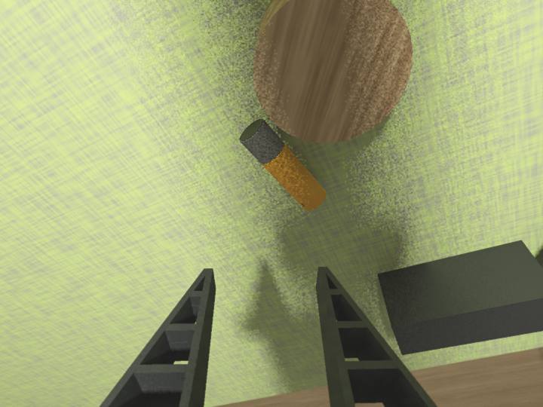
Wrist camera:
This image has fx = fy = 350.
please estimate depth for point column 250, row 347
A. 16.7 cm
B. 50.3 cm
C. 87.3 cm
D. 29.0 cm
D.
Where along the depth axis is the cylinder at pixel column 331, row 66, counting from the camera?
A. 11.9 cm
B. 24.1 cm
A.
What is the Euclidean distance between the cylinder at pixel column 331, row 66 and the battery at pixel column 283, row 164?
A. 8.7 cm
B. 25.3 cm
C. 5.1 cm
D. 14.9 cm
C.
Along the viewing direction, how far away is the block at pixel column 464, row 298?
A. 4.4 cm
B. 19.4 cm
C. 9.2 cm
B.
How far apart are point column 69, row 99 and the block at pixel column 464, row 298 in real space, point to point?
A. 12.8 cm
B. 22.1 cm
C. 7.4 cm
B.
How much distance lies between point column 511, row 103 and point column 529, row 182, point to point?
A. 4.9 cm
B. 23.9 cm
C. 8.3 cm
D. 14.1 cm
A.
